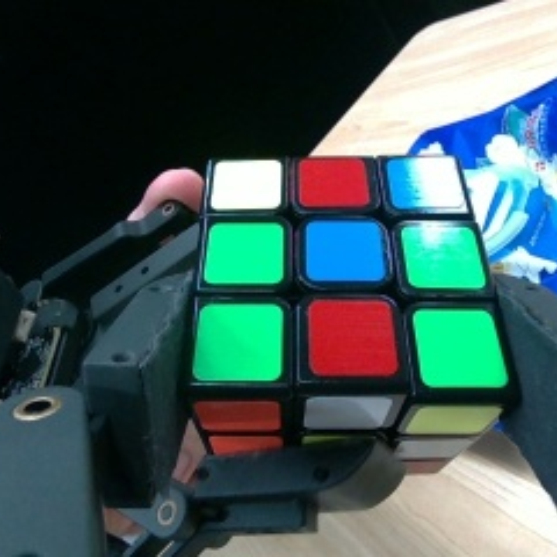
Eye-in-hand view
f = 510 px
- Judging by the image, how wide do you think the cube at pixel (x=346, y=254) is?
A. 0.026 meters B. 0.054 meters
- B
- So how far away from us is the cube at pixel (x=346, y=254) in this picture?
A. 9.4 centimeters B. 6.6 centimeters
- A
